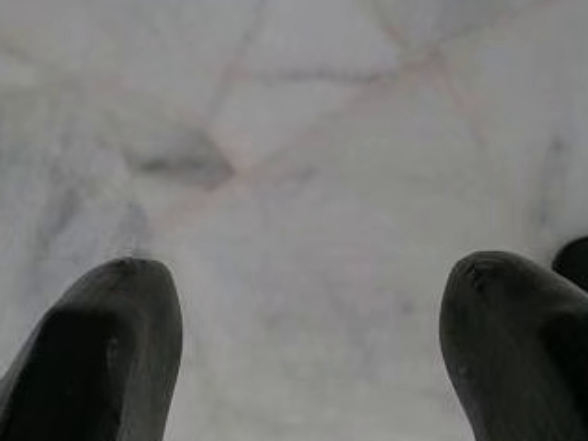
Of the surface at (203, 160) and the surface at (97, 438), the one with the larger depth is the surface at (203, 160).
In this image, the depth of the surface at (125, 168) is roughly 786 millimeters.
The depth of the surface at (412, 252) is 694 millimeters.
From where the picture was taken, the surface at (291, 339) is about 722 millimeters away.
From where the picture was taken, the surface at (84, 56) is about 814 millimeters away.
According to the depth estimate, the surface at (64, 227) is 802 millimeters from the camera.
